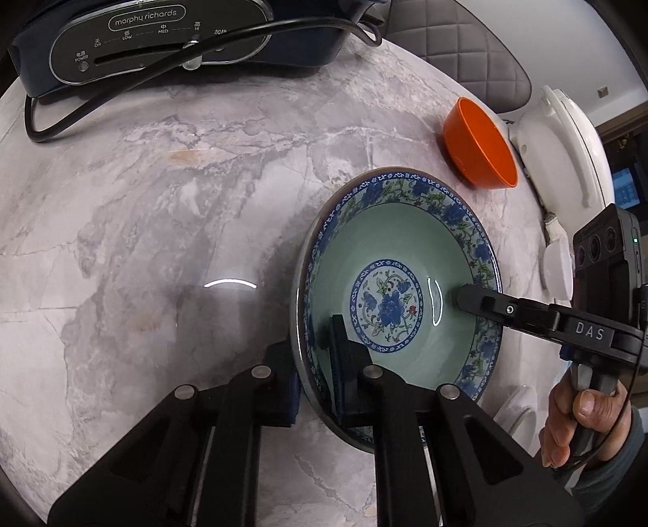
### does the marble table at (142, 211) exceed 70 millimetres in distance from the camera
yes

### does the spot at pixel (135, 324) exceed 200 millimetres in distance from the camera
no

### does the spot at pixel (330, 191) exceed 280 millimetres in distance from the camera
no

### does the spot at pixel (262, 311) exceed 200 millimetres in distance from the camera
no

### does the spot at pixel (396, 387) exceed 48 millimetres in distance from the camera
yes

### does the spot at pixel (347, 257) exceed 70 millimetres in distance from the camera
yes

